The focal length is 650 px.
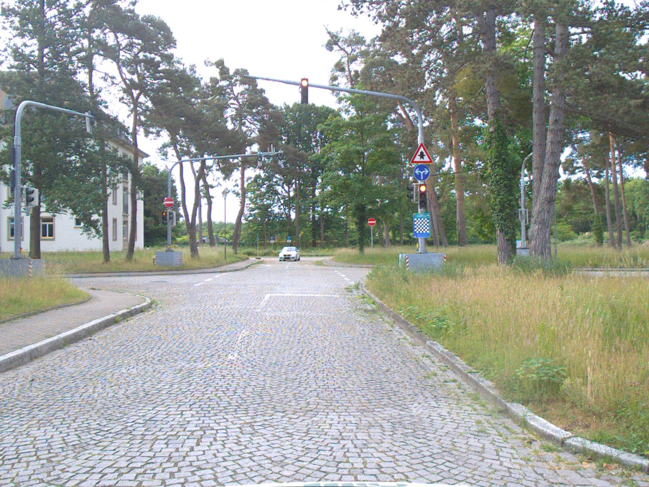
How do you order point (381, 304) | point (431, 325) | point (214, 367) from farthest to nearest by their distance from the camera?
point (381, 304), point (431, 325), point (214, 367)

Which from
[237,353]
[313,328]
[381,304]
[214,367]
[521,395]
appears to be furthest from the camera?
[381,304]

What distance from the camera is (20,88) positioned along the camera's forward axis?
3562 cm

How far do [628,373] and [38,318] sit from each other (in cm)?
1103

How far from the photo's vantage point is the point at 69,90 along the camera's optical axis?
37.2m

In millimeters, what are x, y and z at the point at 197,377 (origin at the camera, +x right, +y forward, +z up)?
(-1484, 7645, -1486)

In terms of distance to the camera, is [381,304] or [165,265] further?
[165,265]

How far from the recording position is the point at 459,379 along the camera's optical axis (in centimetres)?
801

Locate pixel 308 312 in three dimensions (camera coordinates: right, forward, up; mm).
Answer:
(-371, 14763, -1484)

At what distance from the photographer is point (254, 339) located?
34.5ft

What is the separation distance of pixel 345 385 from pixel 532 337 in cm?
228

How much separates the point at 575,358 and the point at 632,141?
23.0 meters

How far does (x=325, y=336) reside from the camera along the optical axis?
1105cm

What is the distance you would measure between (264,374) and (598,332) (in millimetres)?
3905

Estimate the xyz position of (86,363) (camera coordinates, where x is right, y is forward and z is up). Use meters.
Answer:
(-3.37, 9.25, -1.62)

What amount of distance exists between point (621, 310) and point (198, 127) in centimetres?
3963

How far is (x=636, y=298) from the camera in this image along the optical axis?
8.81 m

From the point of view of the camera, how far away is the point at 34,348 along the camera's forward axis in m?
9.79

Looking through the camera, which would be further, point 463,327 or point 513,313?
point 463,327

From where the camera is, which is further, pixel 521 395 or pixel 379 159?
pixel 379 159

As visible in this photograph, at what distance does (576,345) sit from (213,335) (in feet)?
20.2

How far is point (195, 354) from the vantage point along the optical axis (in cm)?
928

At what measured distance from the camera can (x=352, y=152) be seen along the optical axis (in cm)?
5117
